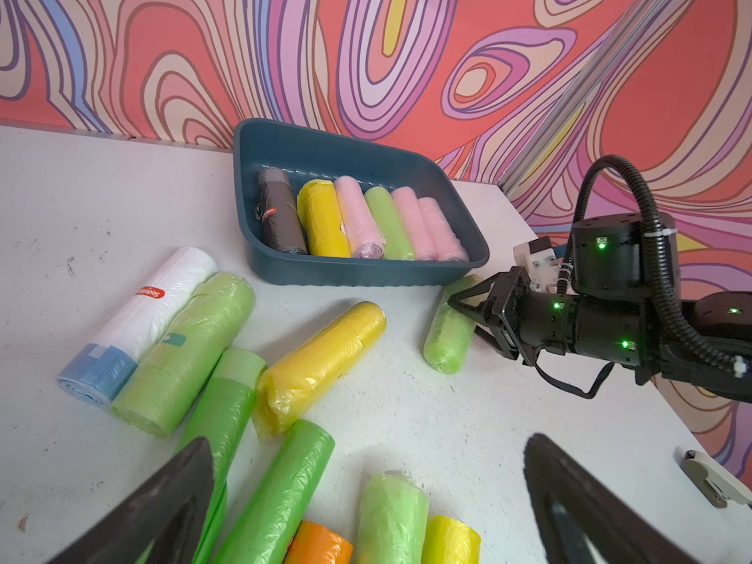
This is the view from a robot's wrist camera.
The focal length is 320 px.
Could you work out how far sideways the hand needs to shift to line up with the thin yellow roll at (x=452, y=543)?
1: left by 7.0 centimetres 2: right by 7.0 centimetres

2

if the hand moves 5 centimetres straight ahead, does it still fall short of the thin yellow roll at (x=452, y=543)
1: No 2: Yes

2

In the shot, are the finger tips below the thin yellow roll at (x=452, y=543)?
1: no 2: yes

1

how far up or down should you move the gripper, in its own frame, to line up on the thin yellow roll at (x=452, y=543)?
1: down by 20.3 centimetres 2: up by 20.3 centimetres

1

